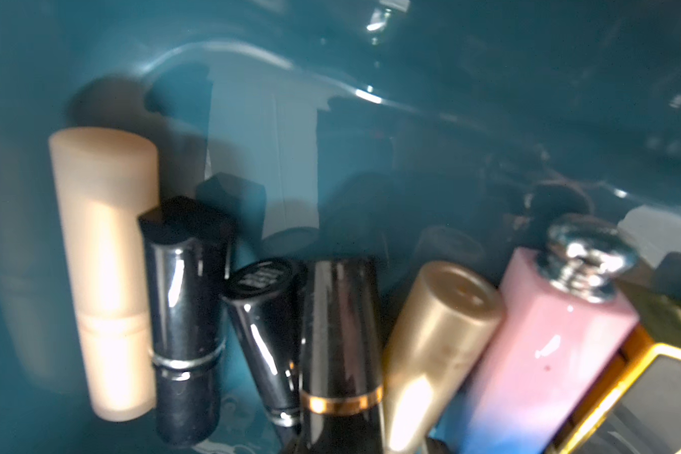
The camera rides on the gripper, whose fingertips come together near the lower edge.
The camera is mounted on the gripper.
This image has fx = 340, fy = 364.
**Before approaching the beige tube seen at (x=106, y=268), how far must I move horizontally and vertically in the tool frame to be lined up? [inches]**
left: 2.5 in, then up: 1.9 in

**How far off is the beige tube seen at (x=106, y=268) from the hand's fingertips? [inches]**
3.2 in

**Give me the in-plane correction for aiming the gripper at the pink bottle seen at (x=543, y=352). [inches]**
right: 1.4 in, then up: 1.6 in

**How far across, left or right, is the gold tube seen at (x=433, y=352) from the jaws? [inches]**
right: 0.6 in

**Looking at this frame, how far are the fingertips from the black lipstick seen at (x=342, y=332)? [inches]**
1.7 in

